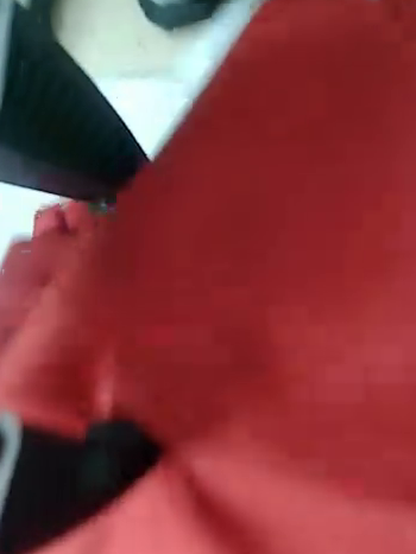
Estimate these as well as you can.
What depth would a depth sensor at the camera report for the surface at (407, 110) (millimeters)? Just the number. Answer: 84
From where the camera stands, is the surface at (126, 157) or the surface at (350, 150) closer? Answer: surface at (350, 150)
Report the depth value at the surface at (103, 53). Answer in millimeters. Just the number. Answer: 125
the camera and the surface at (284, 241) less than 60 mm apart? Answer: No.
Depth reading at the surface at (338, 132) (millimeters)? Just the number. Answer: 90
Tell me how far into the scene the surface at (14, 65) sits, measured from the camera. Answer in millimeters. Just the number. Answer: 82
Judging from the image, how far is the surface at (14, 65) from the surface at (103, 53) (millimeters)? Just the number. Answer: 48
